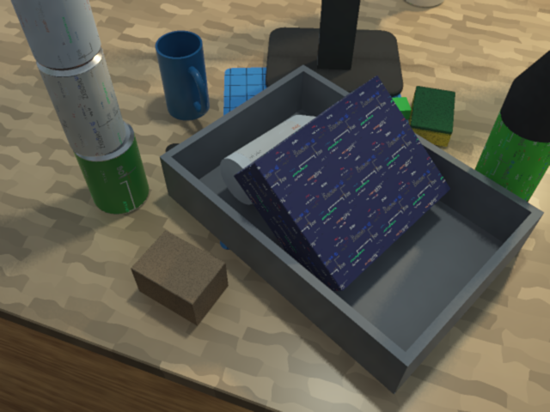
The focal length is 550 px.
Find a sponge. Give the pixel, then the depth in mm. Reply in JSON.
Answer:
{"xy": [433, 114], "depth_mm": 794}

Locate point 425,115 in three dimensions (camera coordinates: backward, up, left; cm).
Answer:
(-79.3, 13.1, -21.8)

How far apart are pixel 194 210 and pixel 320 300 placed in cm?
21.7

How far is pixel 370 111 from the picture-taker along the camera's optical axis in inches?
25.47

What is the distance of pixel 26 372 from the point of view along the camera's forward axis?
47.46 inches

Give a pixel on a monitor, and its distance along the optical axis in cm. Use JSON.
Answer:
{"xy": [337, 51], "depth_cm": 86.3}

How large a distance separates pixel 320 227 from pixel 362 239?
54mm

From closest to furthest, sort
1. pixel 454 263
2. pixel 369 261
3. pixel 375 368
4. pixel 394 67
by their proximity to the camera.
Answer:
pixel 375 368, pixel 369 261, pixel 454 263, pixel 394 67

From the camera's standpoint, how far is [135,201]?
27.93 inches

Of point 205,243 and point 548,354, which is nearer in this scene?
point 548,354

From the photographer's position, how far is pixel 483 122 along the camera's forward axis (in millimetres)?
831

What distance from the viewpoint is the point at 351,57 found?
87.1 centimetres

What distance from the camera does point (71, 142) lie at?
618 mm

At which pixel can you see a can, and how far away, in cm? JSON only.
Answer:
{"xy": [116, 177], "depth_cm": 66.1}

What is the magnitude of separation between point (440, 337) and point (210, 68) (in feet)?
1.856

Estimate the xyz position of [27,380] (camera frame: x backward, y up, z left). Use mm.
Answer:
(-1195, -381, 540)

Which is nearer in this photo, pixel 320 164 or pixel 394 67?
pixel 320 164

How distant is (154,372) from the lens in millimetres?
609

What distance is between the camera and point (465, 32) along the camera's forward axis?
0.974 metres

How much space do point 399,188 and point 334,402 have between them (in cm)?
25.2
